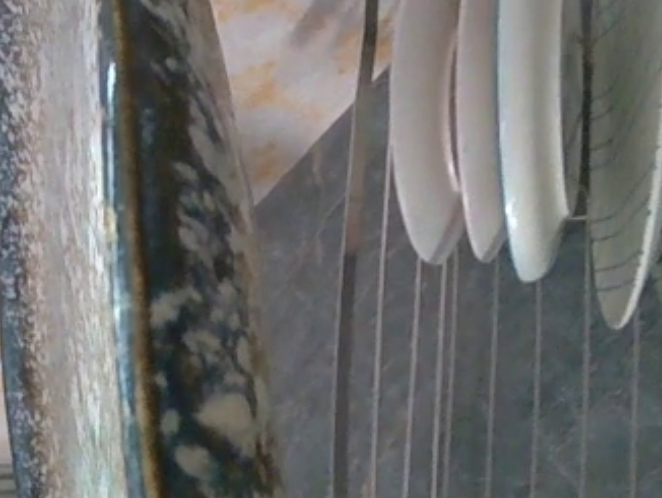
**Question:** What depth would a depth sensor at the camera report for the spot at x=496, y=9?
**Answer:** ~15 in

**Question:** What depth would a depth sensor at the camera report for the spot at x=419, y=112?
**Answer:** ~16 in

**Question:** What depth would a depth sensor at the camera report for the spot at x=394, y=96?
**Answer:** ~16 in

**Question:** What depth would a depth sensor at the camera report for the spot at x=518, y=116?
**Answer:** ~14 in

